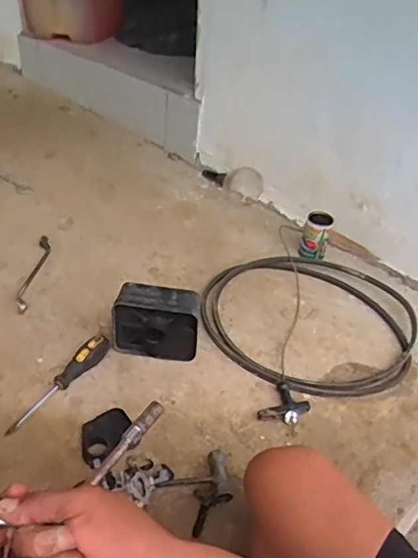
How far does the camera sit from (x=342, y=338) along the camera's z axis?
92.8 centimetres

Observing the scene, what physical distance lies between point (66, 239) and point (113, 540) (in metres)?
0.80

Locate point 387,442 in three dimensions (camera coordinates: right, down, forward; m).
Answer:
(0.262, 0.239, 0.761)

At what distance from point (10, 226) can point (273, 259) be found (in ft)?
1.77

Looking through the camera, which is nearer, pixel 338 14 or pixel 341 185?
pixel 338 14

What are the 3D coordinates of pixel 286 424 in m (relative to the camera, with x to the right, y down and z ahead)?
(0.112, 0.212, 0.752)

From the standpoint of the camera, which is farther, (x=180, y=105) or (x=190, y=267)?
(x=180, y=105)

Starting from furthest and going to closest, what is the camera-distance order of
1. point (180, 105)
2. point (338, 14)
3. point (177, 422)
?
1. point (180, 105)
2. point (338, 14)
3. point (177, 422)

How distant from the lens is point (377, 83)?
0.88m

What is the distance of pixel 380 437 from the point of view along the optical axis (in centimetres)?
76.5

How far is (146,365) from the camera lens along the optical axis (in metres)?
0.82

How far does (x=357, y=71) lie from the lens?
2.971 ft

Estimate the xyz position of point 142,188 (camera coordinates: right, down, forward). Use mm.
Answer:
(-160, -214, 1263)

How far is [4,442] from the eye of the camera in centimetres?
68.2

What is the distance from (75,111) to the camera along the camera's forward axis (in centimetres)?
156.9

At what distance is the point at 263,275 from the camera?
3.444ft

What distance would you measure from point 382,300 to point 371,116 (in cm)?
34.1

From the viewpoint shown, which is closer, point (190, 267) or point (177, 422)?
point (177, 422)

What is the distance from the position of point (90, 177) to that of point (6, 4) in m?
0.88

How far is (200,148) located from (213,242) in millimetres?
331

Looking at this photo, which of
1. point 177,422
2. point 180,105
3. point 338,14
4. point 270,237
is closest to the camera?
point 177,422

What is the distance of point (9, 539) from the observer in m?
0.35

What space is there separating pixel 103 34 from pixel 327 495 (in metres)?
1.52
